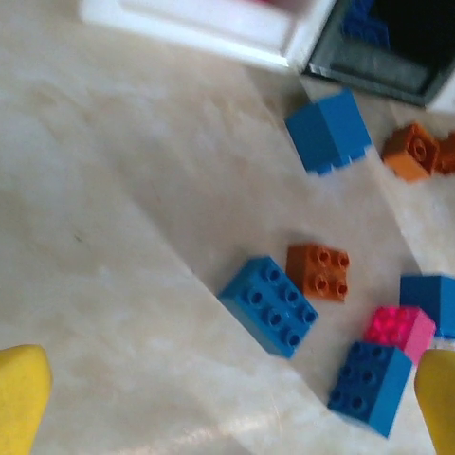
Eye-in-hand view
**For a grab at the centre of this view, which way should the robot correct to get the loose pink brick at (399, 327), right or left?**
Right.

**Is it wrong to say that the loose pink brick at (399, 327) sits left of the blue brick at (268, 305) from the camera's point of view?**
Yes.

